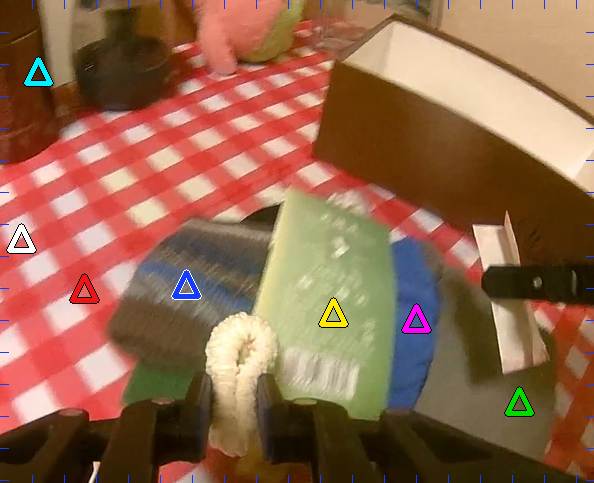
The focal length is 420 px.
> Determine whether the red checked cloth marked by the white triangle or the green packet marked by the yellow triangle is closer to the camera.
The green packet.
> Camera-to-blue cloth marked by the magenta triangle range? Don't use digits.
Thirty centimetres.
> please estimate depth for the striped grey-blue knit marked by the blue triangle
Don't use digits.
Twenty-six centimetres.
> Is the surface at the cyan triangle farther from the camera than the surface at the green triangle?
Yes.
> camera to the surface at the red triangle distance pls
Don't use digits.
Thirty centimetres.
